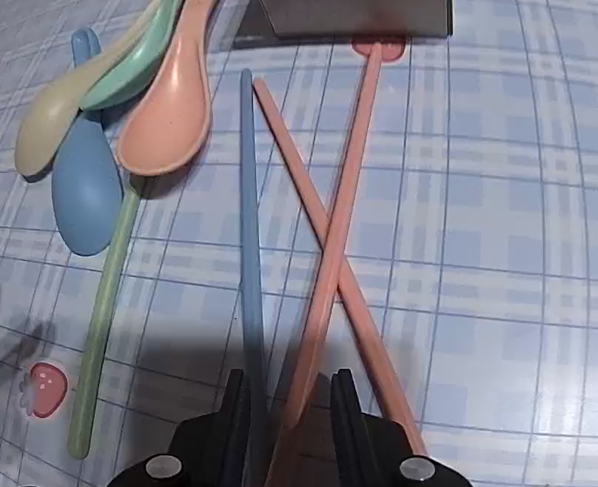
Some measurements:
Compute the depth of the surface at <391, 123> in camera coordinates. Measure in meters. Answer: 0.171 metres
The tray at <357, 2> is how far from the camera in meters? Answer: 0.171 metres
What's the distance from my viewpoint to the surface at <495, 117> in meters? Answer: 0.160 metres
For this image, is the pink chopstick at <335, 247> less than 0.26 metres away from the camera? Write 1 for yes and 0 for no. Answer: 1
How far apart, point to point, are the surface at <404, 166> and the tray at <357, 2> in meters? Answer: 0.074 metres
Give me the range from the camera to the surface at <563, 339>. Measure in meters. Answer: 0.125 metres
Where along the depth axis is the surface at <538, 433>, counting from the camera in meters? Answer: 0.117 metres
